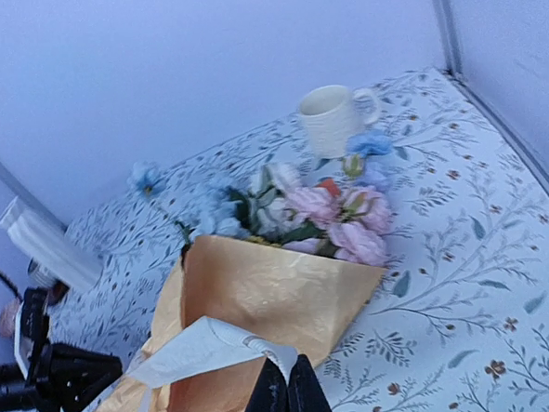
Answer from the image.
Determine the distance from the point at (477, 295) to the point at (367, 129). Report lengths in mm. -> 322 millimetres
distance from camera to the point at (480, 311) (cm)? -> 25.1 centimetres
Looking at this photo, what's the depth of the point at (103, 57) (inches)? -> 21.5 inches
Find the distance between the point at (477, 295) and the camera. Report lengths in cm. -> 26.3 centimetres
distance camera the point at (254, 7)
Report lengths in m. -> 0.498 metres
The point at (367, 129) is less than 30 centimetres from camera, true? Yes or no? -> no
